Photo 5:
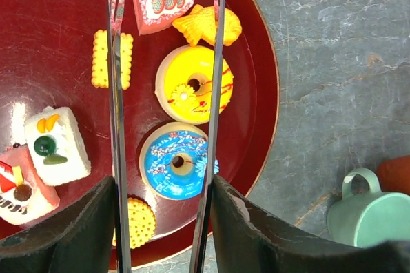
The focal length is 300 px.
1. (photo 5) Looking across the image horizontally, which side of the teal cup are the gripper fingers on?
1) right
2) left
2
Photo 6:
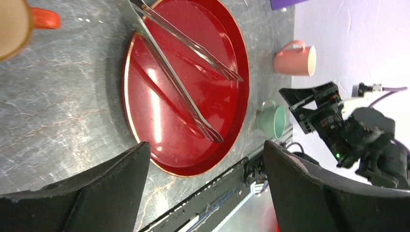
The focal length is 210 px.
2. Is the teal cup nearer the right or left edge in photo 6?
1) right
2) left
1
